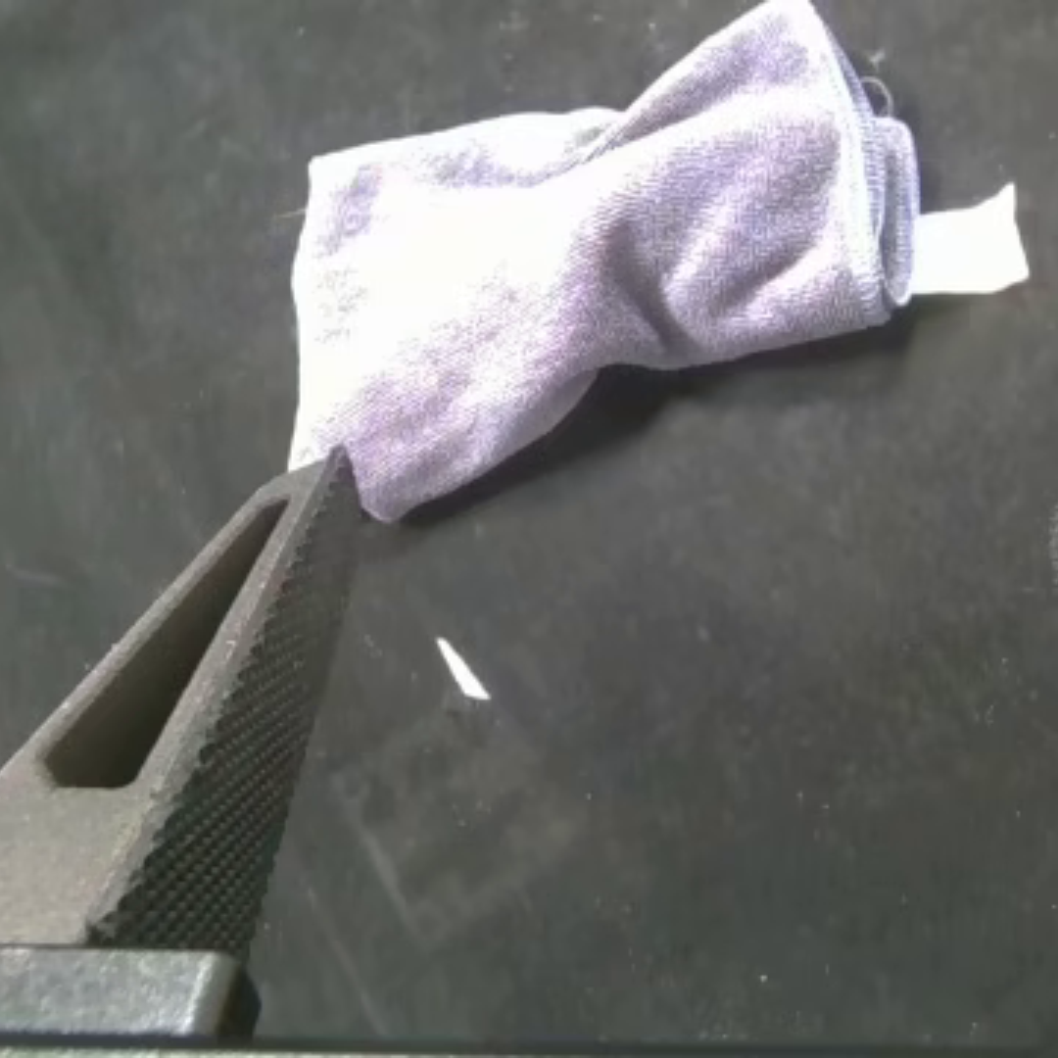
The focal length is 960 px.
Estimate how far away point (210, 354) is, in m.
0.302
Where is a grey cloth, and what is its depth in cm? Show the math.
Position in the image: (671, 233)
Edge pixels: (300, 361), (894, 120)
Apparent size = sqrt((894 - 300)**2 + (361 - 120)**2) = 641 px
Actual size ~ 17.0 cm
Depth = focal length * actual size / apparent size = 960 * 17.0 / 641 = 25.5 cm
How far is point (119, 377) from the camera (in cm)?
30.8
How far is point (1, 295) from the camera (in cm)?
33.6
